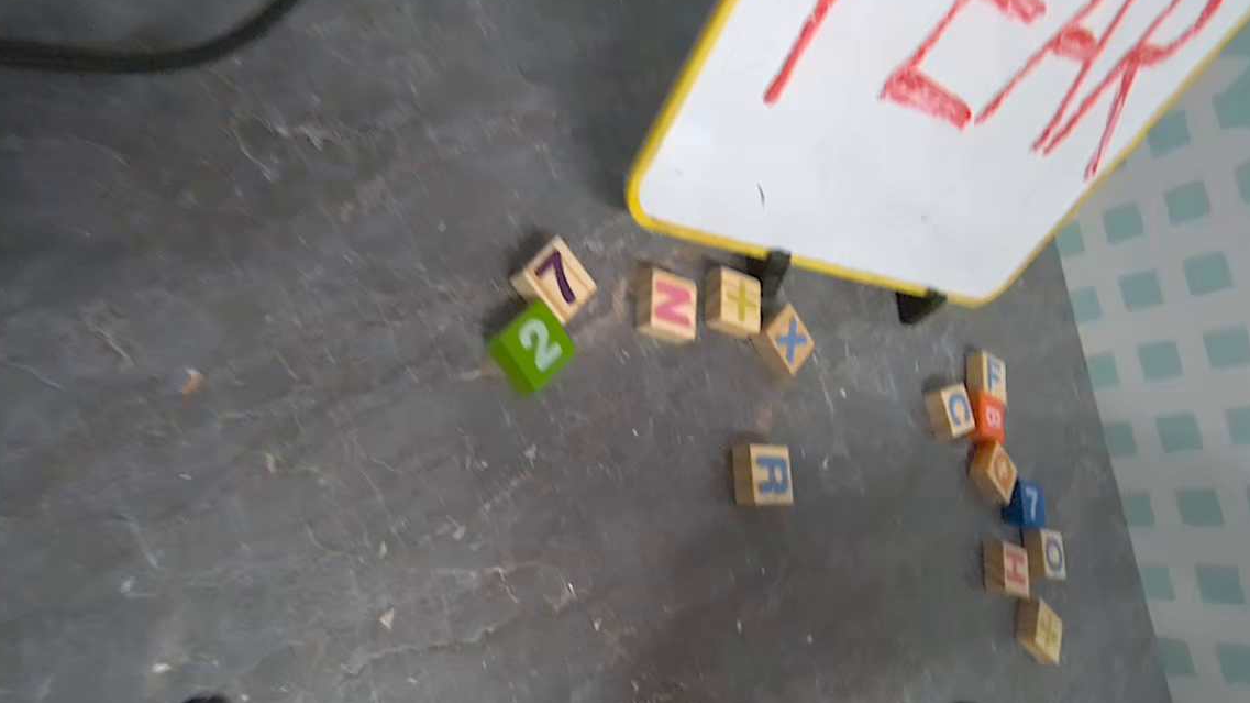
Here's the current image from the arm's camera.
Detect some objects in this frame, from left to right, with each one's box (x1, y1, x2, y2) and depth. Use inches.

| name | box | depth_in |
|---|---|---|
| green number block | [489, 301, 576, 394] | 13.1 |
| wooden letter block | [510, 237, 596, 325] | 13.7 |
| wooden letter block | [637, 266, 697, 343] | 15.1 |
| wooden letter block | [703, 265, 762, 338] | 16.2 |
| wooden letter block | [733, 444, 794, 506] | 15.5 |
| wooden letter block | [753, 306, 815, 380] | 16.7 |
| wooden letter block | [926, 384, 975, 440] | 19.8 |
| wooden letter block | [966, 351, 1007, 406] | 21.2 |
| wooden letter block | [969, 442, 1017, 507] | 20.3 |
| wooden letter block | [969, 391, 1006, 443] | 20.8 |
| wooden letter block | [984, 539, 1030, 598] | 19.7 |
| wooden letter block | [1002, 477, 1046, 530] | 20.8 |
| wooden letter block | [1016, 600, 1063, 664] | 20.0 |

